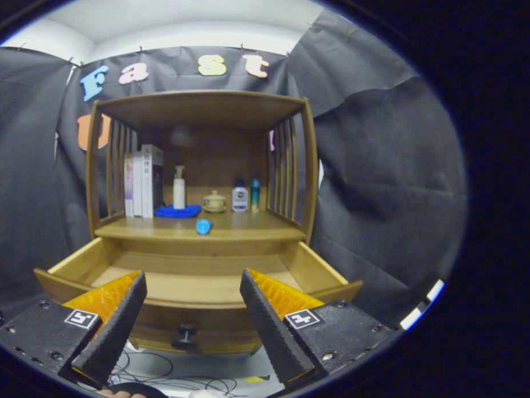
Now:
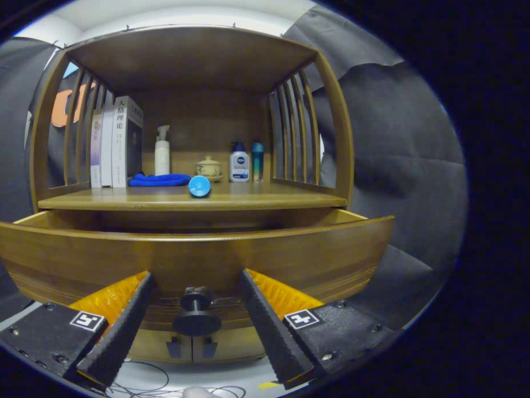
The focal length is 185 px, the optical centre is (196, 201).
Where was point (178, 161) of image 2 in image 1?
[191, 194]
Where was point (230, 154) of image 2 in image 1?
[232, 189]
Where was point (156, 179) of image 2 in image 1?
[175, 211]
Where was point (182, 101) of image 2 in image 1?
[194, 142]
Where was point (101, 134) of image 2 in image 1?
[132, 175]
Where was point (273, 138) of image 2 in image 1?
[269, 174]
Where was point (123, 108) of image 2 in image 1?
[148, 156]
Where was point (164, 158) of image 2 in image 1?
[181, 193]
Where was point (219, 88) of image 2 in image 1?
[226, 130]
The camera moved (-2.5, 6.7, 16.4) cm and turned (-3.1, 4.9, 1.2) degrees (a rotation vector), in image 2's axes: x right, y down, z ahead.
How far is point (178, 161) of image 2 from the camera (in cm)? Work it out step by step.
Same point in image 1: (191, 194)
Lens distortion: too large to triangulate
Depth by eye ≈ 55.6 cm
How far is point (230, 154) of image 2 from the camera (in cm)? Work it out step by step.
Same point in image 1: (232, 189)
Lens distortion: too large to triangulate
Depth by eye ≈ 55.4 cm
